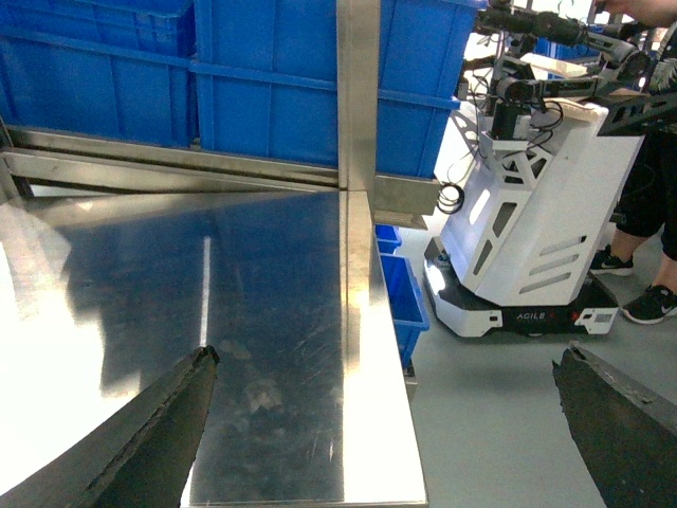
For this image, is the camera closer to the point at (435,112) or not, when compared with the point at (470,171)? (Y/N) -> Y.
Estimate the real-world distance between the point at (470,171) and the point at (262,182). Use a full sentence. -> From the point at (470,171) to the point at (262,182) it is 110.1 centimetres.
Need the farther of the point at (401,434) and the point at (262,182) from the camera. Use a full sentence. -> Checking the point at (401,434) against the point at (262,182), the farther from the camera turns out to be the point at (262,182).
How far from the camera would you say the point at (50,90) is? Use a full sentence. -> The point at (50,90) has a depth from the camera of 78.8 centimetres.
Give the depth of the point at (310,372) relative to the camera. Use a full sentence. -> The point at (310,372) is at a depth of 37.9 centimetres.
How far from the camera would you say the point at (361,120) is? Use a full sentence. -> Seen from the camera, the point at (361,120) lies at a depth of 68.8 centimetres.
